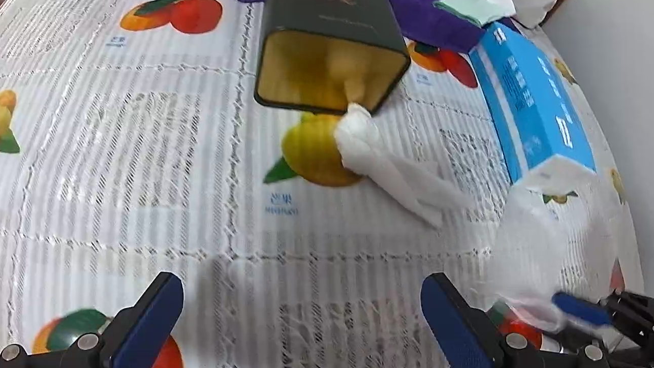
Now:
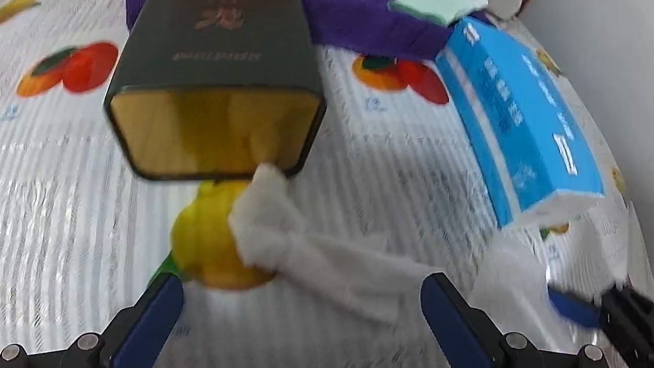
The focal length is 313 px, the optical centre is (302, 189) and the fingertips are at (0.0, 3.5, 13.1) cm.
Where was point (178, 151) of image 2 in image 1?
[285, 86]
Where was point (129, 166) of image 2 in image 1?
[253, 90]
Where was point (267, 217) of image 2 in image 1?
[357, 138]
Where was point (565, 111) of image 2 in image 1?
[568, 104]
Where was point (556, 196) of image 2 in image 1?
[555, 159]
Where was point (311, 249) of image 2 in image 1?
[390, 164]
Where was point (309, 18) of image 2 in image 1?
[391, 6]
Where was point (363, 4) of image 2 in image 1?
[414, 0]
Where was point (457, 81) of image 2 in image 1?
[485, 71]
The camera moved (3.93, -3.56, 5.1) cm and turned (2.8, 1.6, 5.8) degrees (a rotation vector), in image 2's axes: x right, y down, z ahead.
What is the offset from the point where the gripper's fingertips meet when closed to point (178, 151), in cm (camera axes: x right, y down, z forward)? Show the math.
Match in image 1: (285, 86)
Lens distortion: too large to triangulate
Estimated depth: about 12.0 cm
Right of the camera: about -5.1 cm
Down from the camera: about -1.5 cm
From the fingertips = (right, down, depth) - fingertips = (-5.1, -1.5, 12.0) - (0.0, 3.5, 13.1) = (-5.1, -5.0, -1.1) cm
Between the fingers? no
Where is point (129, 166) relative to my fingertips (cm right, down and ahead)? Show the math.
Match in image 1: (253, 90)
Lens distortion: too large to triangulate
Estimated depth: about 12.5 cm
Right of the camera: about -7.8 cm
Down from the camera: about -1.0 cm
From the fingertips = (right, down, depth) - fingertips = (-7.8, -1.0, 12.5) - (0.0, 3.5, 13.1) = (-7.8, -4.5, -0.6) cm
Between the fingers? no
